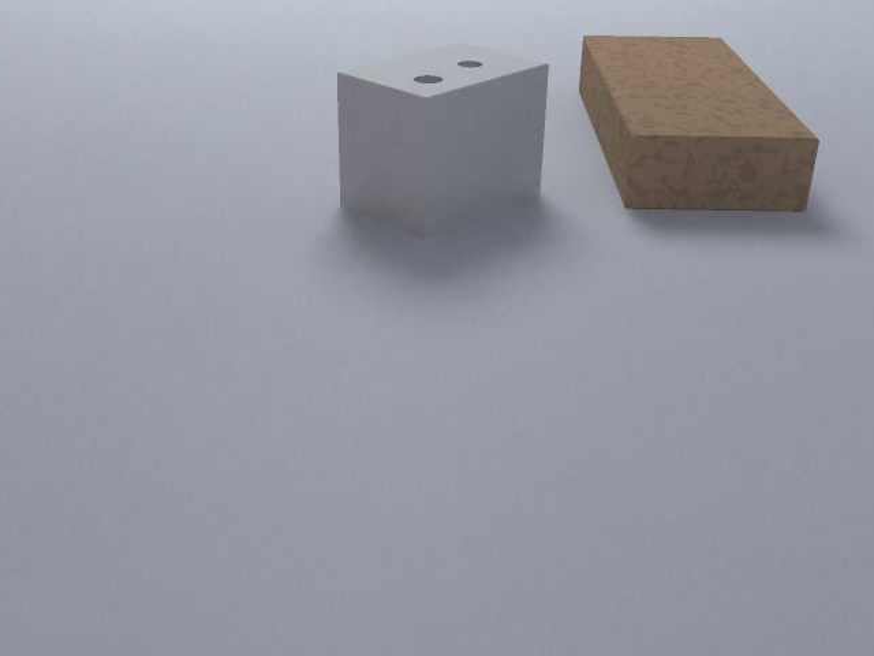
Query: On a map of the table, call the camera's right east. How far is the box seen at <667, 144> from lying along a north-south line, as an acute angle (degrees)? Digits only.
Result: 0
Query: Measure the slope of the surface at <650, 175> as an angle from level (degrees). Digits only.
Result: 90
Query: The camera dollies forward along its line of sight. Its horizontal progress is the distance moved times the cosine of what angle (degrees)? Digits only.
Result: 28
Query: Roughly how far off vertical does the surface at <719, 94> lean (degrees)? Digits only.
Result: 90
